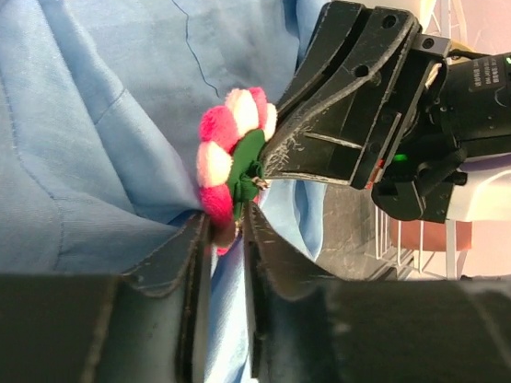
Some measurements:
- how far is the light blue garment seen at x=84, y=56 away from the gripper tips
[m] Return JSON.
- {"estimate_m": 0.092}
